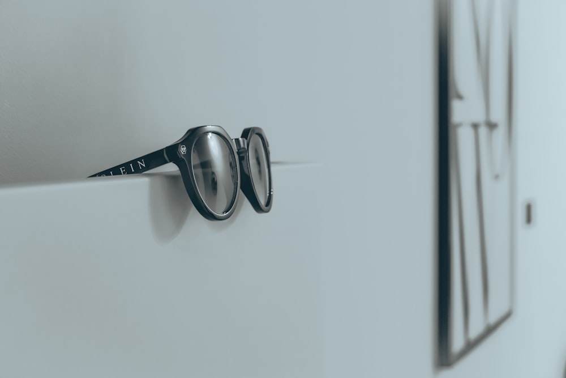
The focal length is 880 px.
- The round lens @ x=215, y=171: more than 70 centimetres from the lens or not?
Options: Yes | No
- No
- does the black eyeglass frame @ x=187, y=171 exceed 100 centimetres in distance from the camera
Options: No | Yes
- No
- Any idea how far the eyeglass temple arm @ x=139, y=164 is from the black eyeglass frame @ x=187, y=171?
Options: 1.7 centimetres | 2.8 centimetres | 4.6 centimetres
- 2.8 centimetres
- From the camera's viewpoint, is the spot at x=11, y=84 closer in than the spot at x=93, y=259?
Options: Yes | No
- No
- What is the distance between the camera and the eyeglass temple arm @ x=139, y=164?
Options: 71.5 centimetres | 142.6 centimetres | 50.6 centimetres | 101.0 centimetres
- 50.6 centimetres
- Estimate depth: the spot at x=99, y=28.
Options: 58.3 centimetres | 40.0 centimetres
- 58.3 centimetres
